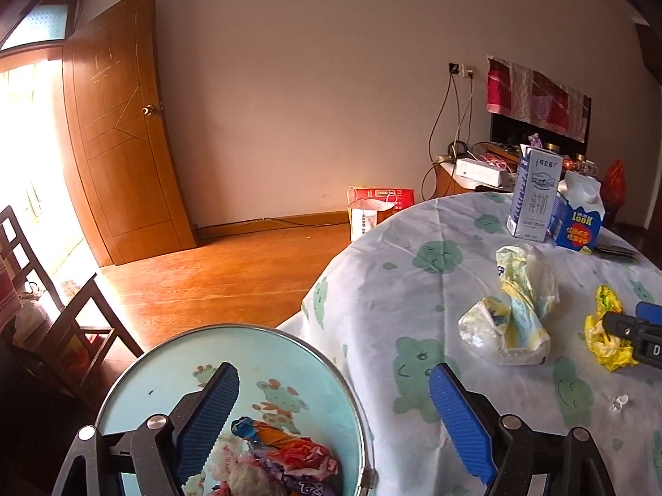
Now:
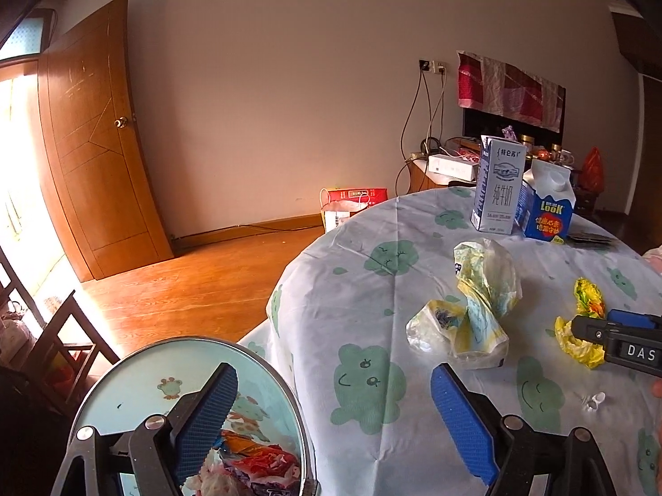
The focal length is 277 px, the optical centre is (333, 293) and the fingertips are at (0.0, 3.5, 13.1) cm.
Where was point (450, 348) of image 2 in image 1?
[502, 343]
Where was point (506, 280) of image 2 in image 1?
[546, 284]
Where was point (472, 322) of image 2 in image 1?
[517, 321]
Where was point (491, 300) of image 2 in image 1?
[533, 302]
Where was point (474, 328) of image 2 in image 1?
[519, 327]
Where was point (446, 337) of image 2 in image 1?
[499, 333]
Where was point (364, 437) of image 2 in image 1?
[425, 425]
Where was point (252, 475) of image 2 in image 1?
[287, 467]
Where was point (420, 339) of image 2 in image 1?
[473, 334]
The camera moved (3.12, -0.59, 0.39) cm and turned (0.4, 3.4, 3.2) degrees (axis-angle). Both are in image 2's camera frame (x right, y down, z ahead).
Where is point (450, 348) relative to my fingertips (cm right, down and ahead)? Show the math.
Same point in image 1: (502, 343)
Lens distortion: too large to triangulate
Depth by eye ~ 16.3 cm
Right of the camera ~ 7.5 cm
Down from the camera ~ 3.5 cm
Offset = (right, down, depth) - fingertips = (7.5, 3.5, 16.3) - (0.0, 3.5, 13.1) = (7.5, 0.0, 3.2) cm
Is that point where the fingertips would close? no
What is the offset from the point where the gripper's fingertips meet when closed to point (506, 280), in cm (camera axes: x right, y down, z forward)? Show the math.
Same point in image 1: (546, 284)
Lens distortion: too large to triangulate
Depth by eye ~ 20.3 cm
Right of the camera ~ 14.8 cm
Down from the camera ~ -1.1 cm
Offset = (right, down, depth) - fingertips = (14.8, -1.1, 20.3) - (0.0, 3.5, 13.1) = (14.8, -4.6, 7.2) cm
Is that point where the fingertips would close? no
